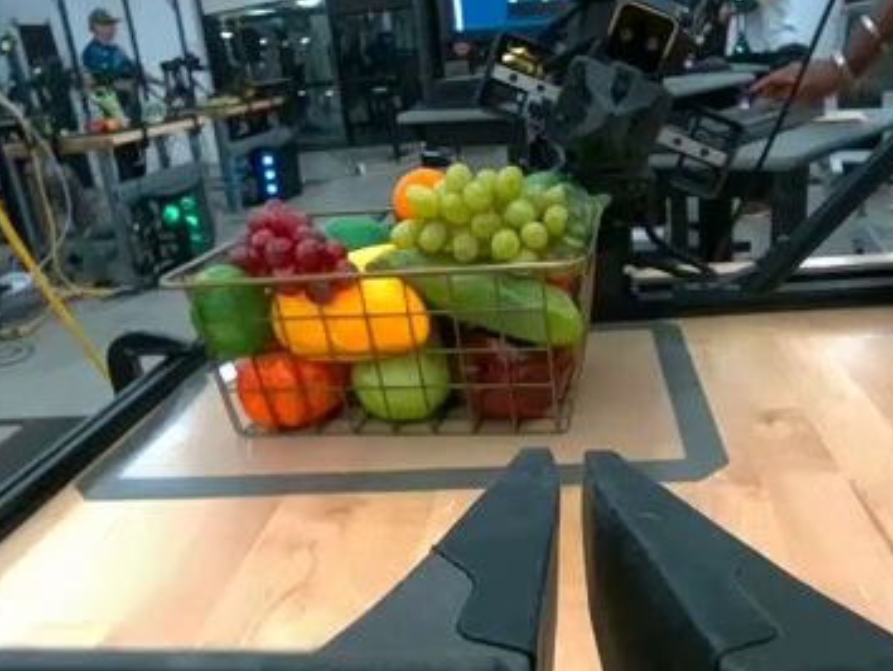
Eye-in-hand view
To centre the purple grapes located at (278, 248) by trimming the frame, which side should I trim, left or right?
right
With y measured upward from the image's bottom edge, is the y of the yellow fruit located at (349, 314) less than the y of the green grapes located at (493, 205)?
yes
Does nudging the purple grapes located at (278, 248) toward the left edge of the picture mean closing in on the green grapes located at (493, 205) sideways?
no
